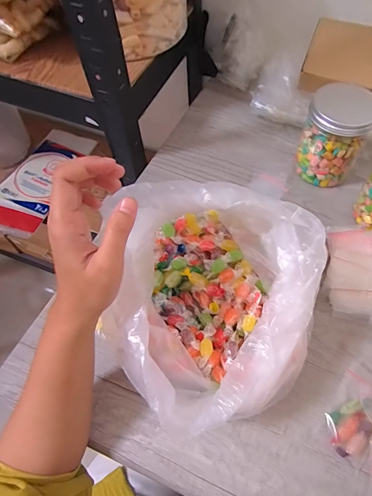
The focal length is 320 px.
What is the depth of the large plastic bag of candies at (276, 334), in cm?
31.9
